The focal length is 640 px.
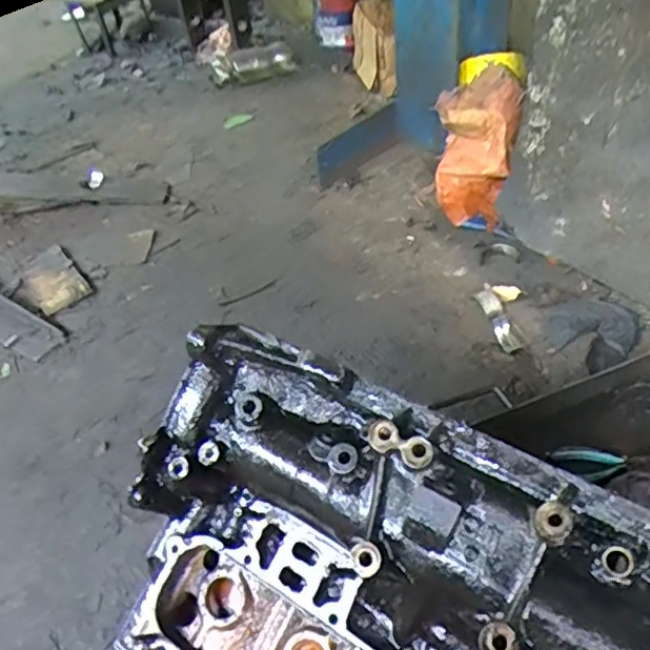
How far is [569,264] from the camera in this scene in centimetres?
117.9

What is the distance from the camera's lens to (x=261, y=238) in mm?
1381

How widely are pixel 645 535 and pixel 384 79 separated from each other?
146.8 centimetres

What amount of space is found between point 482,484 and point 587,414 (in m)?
0.55

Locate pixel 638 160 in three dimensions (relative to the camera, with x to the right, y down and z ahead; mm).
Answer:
(492, -258, 997)

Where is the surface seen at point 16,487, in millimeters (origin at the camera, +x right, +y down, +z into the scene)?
(-493, 259, 1016)

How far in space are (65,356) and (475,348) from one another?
0.76 meters

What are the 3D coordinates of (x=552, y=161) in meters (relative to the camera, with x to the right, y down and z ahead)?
(0.418, -0.300, 1.169)

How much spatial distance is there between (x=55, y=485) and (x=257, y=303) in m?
0.47

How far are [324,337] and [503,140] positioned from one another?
58.7 centimetres

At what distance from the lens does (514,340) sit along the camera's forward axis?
1086mm

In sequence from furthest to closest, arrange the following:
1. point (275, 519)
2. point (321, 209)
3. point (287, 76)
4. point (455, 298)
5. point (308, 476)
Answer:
point (287, 76) > point (321, 209) > point (455, 298) > point (275, 519) > point (308, 476)

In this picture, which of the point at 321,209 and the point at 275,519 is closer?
the point at 275,519

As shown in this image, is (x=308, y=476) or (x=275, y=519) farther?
(x=275, y=519)

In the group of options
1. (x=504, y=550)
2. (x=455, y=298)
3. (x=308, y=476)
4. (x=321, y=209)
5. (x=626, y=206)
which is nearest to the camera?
(x=504, y=550)

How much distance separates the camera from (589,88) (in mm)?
1055

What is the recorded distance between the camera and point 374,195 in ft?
4.66

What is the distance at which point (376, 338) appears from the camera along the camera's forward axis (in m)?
1.11

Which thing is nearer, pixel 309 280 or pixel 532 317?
pixel 532 317

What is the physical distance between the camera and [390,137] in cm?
148.8

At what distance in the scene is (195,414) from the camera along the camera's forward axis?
0.55 meters

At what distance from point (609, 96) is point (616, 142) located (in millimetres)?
74

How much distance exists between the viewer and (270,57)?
1.79m
